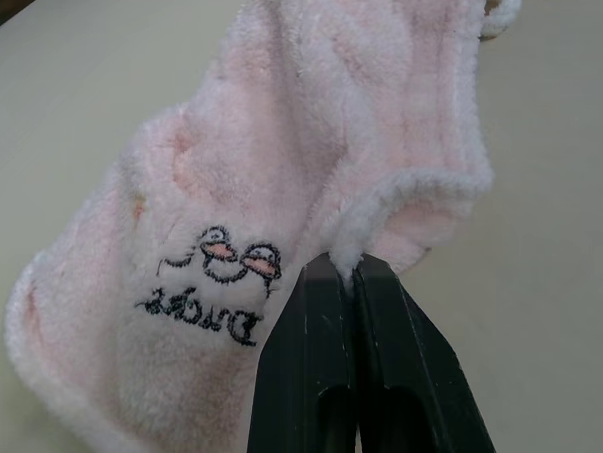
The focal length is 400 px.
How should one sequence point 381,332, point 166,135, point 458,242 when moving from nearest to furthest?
point 381,332 < point 458,242 < point 166,135

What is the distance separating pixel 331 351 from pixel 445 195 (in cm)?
6.6

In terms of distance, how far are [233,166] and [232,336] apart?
0.188ft

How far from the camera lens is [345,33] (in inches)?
5.17

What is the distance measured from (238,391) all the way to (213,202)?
6.0 cm

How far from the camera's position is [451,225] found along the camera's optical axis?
11.4 centimetres

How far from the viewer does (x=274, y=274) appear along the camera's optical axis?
11.2 cm

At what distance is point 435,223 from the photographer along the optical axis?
113mm

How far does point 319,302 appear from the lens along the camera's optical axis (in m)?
0.071

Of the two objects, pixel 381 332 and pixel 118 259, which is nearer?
pixel 381 332

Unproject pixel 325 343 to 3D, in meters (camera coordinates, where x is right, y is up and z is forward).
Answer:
(0.004, -0.019, 0.063)

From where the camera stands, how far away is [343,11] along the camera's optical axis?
13.6 centimetres

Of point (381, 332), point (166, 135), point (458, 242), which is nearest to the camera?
point (381, 332)

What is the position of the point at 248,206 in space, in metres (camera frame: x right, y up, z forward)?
(-0.017, 0.006, 0.127)

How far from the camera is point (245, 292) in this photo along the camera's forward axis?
0.365 ft

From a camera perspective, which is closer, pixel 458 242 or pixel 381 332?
pixel 381 332

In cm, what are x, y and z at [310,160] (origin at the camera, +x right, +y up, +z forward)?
(0.3, 2.1, 12.5)

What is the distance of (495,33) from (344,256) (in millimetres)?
122

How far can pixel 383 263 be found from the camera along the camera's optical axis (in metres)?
0.086

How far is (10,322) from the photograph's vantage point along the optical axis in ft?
0.409

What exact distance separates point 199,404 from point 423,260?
69 millimetres

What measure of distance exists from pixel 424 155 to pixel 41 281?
13.2 centimetres
